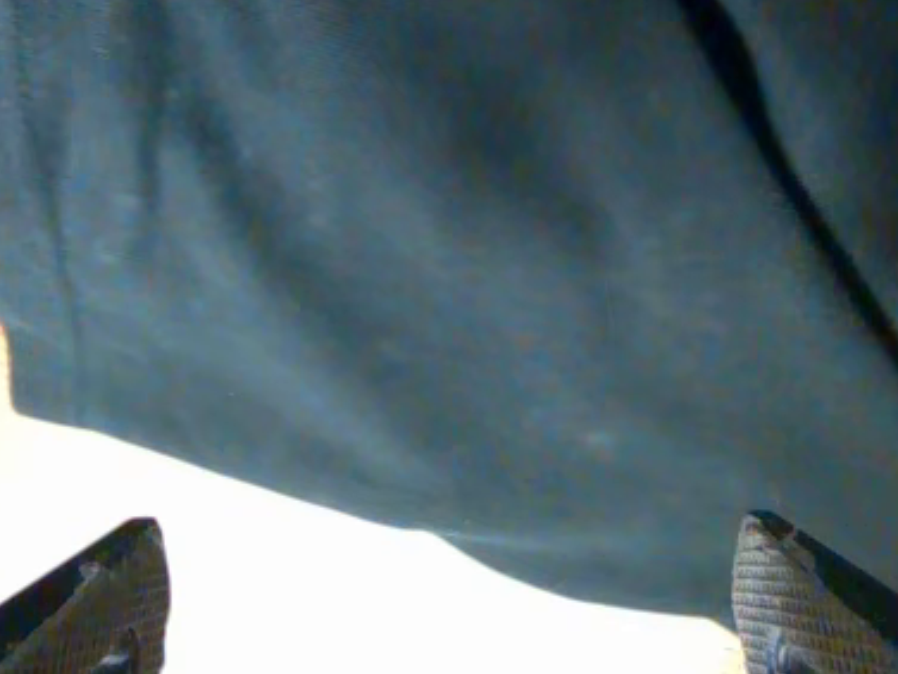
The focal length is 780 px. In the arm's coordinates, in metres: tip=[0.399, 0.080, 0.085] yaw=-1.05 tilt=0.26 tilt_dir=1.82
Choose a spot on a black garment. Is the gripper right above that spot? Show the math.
Black garment: pixel (539, 203)
Where the gripper would land: (540, 332)
Error right in the image ≈ -0.001 m
Error up in the image ≈ 0.029 m
Image right, in the arm's axes = (cos(yaw), sin(yaw)) = (cos(-1.05), sin(-1.05)) = (0.498, -0.867)
Image up, in the arm's axes = (-sin(yaw), cos(yaw)) = (0.867, 0.498)
Move = error right · image right + error up · image up = -0.001 · (0.498, -0.867) + 0.029 · (0.867, 0.498) = (0.025, 0.015) m
New position = tip + move = (0.399, 0.080) + (0.025, 0.015) = (0.424, 0.095) m
Length of the move = √(0.025² + 0.015²) = 0.029 m
Lined up (within 0.02 m)? 0.029 ≥ 0.02, so no
